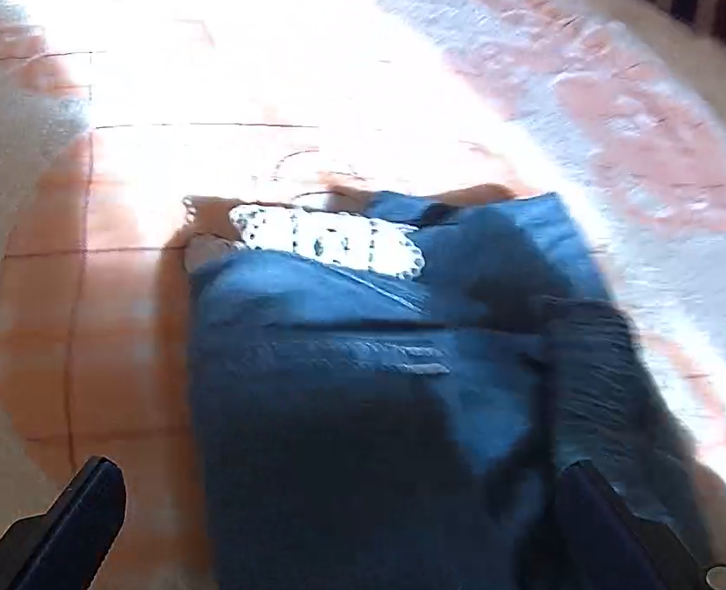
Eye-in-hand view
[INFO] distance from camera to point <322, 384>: 14 cm
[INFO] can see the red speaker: no
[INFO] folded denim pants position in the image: <417, 457>
